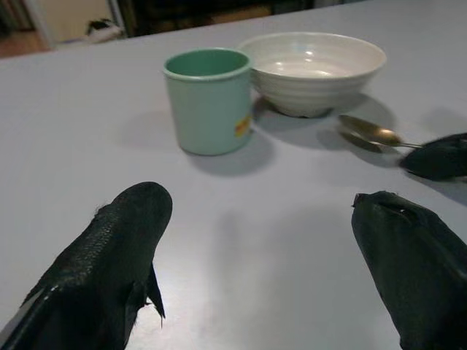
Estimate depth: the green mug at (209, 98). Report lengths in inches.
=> Estimated at 10.4 in.
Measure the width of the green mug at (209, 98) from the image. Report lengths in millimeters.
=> 81 mm wide.
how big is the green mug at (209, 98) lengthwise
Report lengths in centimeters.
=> It's 11.4 cm long.
